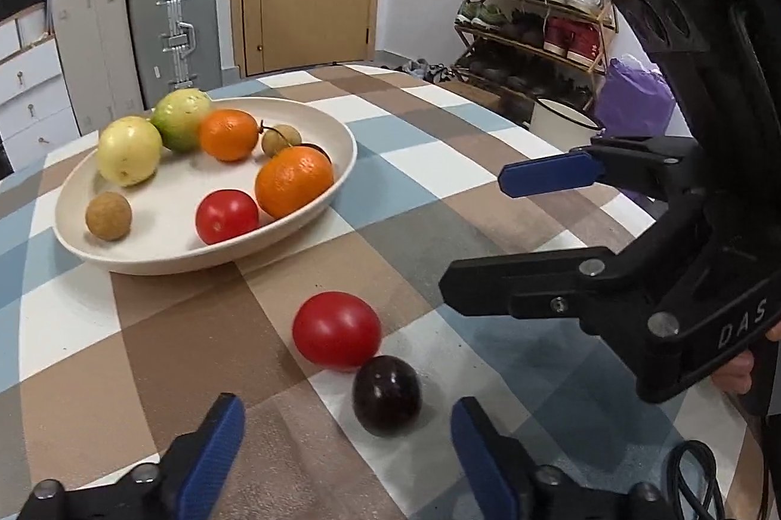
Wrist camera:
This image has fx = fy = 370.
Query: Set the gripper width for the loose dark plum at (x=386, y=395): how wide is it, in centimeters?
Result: 2.9
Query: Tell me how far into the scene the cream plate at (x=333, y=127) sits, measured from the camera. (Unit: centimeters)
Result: 28.1
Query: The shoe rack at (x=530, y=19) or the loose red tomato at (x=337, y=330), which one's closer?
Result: loose red tomato
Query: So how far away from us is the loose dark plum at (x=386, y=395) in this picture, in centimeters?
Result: 14.3
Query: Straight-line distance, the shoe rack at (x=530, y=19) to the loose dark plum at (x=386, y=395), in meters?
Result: 1.996
